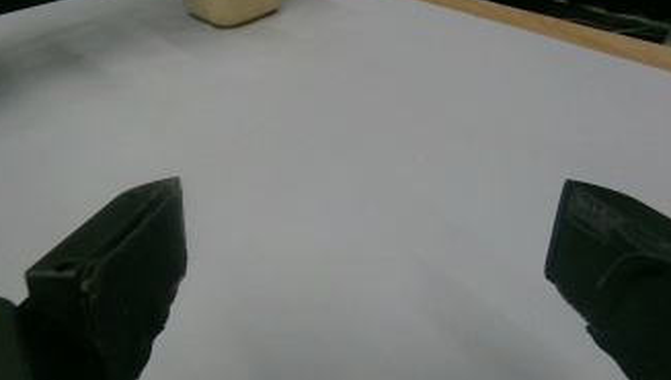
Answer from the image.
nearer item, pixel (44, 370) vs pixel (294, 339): pixel (44, 370)
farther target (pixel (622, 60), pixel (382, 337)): pixel (622, 60)
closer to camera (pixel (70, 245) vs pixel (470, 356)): pixel (70, 245)
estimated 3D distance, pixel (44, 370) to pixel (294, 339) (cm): 13
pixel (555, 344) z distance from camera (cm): 18
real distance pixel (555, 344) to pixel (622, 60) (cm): 28
